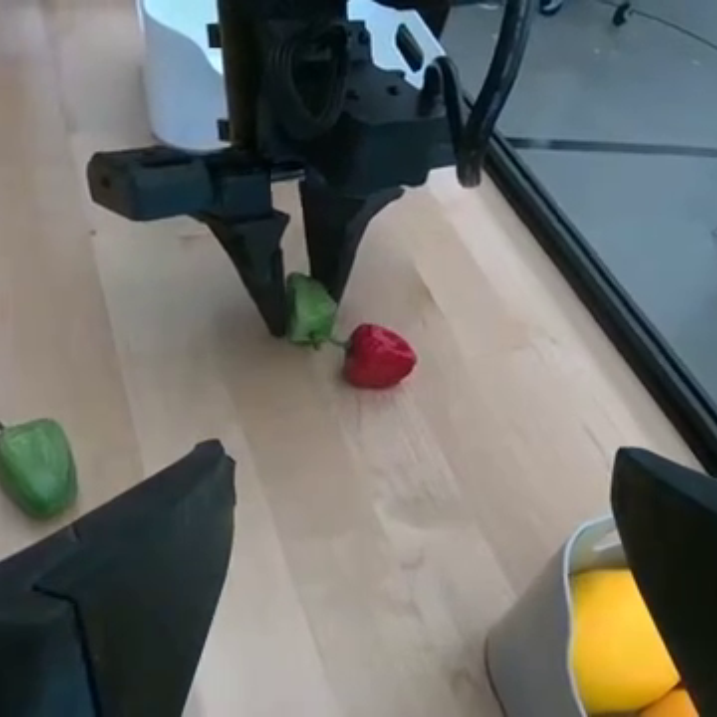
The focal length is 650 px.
side-to-side offset of the green pepper at (309, 309) from fingertips
(A) left: 4.3 centimetres
(B) right: 4.3 centimetres
Answer: A
Project the fingertip-to-green pepper at (309, 309) vector onto the approach axis: how long is it?
(A) 10.8 centimetres
(B) 22.7 centimetres
Answer: B
